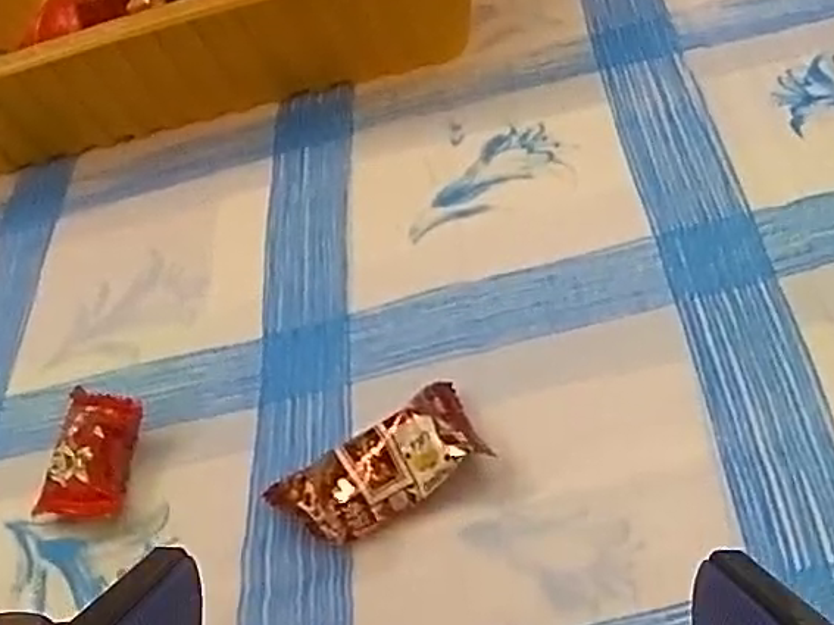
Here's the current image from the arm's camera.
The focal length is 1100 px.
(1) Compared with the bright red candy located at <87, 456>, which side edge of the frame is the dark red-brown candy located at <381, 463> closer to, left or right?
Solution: Right
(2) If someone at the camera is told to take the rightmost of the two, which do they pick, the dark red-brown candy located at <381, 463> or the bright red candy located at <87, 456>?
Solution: The dark red-brown candy
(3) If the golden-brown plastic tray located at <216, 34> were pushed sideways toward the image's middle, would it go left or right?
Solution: Right
